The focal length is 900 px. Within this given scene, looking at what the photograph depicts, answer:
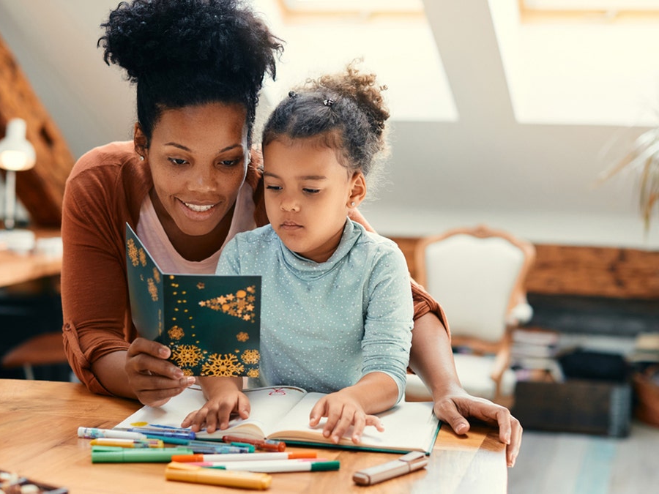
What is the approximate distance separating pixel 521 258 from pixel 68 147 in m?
2.19

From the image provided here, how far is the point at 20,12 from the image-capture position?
356 centimetres

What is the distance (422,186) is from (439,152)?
29 cm

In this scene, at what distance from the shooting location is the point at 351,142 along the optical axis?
143 cm

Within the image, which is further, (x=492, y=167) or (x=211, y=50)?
(x=492, y=167)

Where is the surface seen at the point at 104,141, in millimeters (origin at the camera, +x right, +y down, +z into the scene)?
(-1052, -493, 4188)

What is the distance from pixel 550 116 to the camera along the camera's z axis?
3638 mm

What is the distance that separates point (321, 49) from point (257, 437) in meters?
2.82

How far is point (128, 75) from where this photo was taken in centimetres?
146

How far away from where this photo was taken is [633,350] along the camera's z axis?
426cm

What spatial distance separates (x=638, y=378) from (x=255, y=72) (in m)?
3.08

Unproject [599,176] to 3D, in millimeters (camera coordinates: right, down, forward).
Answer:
(1131, -295, 3824)

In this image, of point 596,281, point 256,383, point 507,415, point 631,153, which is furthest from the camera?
point 596,281

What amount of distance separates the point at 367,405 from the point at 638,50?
2829mm

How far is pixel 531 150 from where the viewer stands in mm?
3778

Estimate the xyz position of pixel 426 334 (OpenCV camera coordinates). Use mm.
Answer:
(151, 136, 1416)

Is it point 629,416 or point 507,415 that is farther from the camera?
point 629,416

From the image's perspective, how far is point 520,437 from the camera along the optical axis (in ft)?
3.95

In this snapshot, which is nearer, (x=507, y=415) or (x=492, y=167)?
(x=507, y=415)

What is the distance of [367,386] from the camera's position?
48.6 inches

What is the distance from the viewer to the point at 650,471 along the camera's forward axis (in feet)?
11.0

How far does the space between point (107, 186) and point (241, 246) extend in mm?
268

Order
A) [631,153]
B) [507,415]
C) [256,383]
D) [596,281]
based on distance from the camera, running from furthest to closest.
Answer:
1. [596,281]
2. [631,153]
3. [256,383]
4. [507,415]
